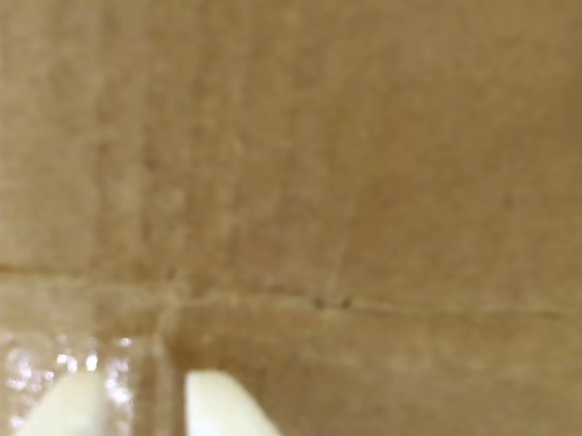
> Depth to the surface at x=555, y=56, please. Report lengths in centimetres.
around 9.7 centimetres
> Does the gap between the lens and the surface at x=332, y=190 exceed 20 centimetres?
no
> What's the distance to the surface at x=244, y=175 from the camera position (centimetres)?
around 9.8 centimetres
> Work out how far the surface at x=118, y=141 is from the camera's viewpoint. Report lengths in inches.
around 3.8 inches
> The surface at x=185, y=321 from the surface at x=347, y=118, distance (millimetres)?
around 23 millimetres
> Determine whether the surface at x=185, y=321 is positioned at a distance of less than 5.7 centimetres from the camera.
no
